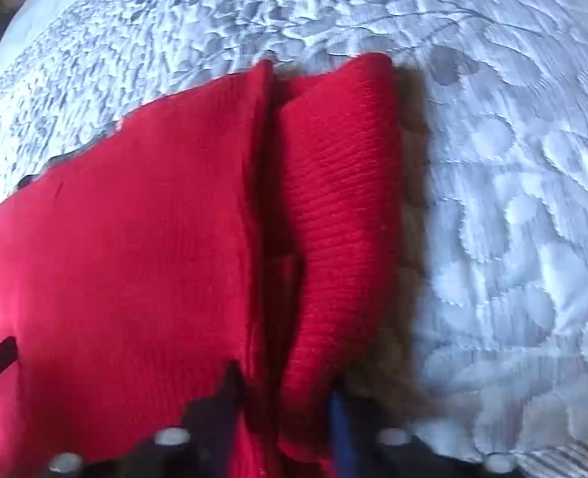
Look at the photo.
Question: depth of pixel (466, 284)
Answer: 105 mm

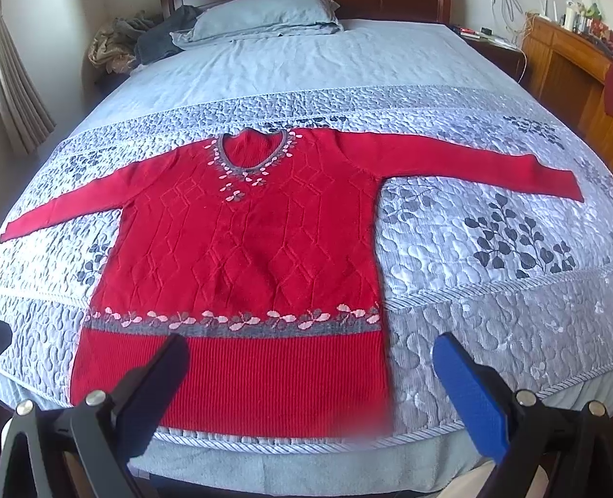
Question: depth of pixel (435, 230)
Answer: 384 mm

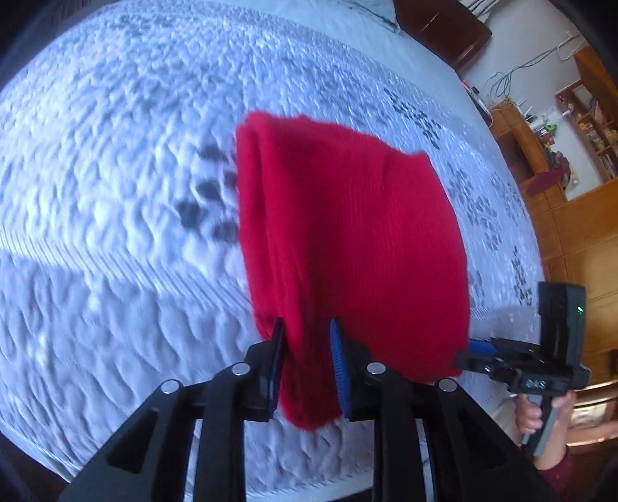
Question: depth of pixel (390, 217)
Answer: 195 mm

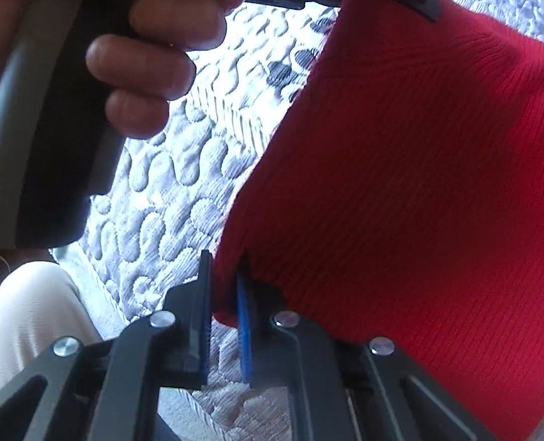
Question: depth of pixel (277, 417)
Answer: 164 mm

